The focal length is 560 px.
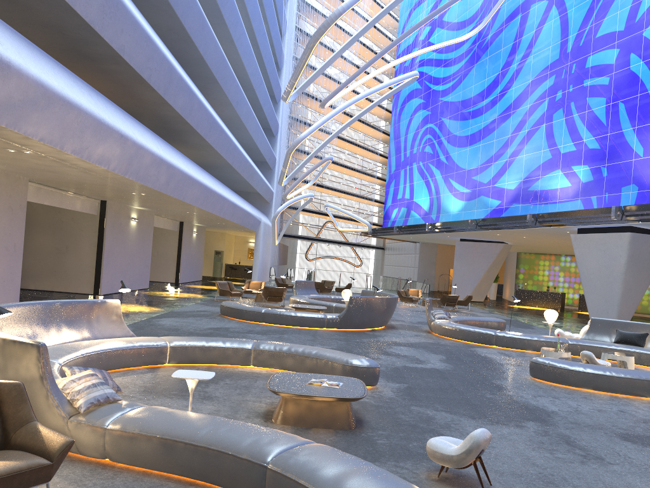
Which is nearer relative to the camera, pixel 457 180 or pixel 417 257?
pixel 457 180

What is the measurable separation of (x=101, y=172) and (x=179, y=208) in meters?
9.22

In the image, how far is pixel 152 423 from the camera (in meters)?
4.72

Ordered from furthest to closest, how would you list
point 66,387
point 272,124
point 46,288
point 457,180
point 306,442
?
point 272,124 → point 457,180 → point 46,288 → point 66,387 → point 306,442

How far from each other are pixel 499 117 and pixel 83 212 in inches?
875

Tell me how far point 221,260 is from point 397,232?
13630 mm

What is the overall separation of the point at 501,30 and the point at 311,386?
30.6m

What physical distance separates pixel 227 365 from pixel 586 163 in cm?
2082

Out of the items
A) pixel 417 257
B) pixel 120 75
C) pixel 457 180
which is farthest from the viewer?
pixel 417 257

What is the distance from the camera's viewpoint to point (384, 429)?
21.1 ft

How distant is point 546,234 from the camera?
1149 inches

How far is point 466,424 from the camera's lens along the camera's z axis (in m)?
6.97

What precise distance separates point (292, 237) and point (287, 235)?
769mm

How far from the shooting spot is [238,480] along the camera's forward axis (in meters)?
4.28

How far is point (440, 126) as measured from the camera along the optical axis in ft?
124

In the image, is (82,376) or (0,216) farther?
(0,216)

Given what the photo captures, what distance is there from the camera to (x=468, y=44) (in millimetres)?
34960

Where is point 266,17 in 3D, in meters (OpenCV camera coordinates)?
(-3.71, -15.50, 35.53)

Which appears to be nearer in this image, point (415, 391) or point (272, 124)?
point (415, 391)

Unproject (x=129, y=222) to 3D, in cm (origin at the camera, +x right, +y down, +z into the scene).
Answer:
(-786, -166, 2266)

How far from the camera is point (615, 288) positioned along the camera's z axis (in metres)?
22.8

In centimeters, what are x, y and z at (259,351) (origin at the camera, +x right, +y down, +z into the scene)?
(-107, 144, 925)

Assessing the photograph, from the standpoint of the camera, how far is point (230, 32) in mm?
23692
